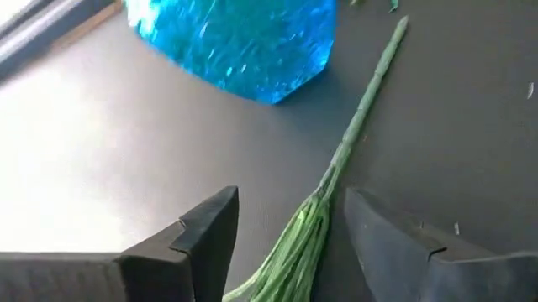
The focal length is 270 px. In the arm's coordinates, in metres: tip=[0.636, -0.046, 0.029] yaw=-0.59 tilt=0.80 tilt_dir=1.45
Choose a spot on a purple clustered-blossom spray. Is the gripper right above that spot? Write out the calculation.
Purple clustered-blossom spray: pixel (332, 181)
Where the gripper would land: (318, 210)
Error right in the picture ≈ 0.007 m
Error up in the picture ≈ 0.016 m
Picture right, in the arm's axes = (cos(yaw), sin(yaw)) = (cos(-0.59), sin(-0.59)) = (0.831, -0.556)
Picture up, in the arm's axes = (-sin(yaw), cos(yaw)) = (0.556, 0.831)
Move = error right * picture right + error up * picture up = 0.007 * (0.831, -0.556) + 0.016 * (0.556, 0.831) = (0.015, 0.009) m
Target = tip + move = (0.636, -0.046) + (0.015, 0.009) = (0.651, -0.037) m
Length of the move = sqrt(0.015^2 + 0.009^2) = 0.017 m
Lined up (within 0.02 m)? 0.017 < 0.02, so yes
